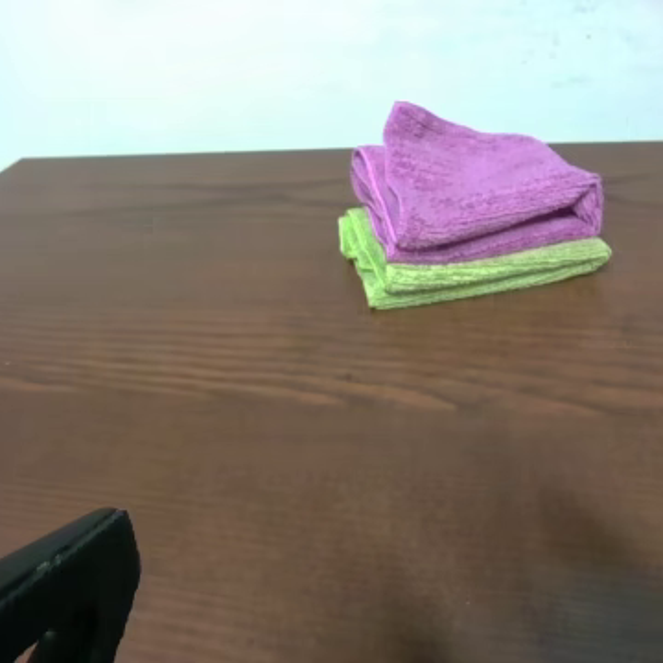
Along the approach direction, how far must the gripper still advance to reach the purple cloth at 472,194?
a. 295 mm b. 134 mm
a. 295 mm
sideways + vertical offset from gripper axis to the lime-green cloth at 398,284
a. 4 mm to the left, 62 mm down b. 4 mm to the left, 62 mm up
a. 4 mm to the left, 62 mm down
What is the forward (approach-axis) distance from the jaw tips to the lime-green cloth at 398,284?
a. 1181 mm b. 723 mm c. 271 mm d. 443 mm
c. 271 mm
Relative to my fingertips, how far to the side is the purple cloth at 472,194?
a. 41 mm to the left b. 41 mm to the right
b. 41 mm to the right
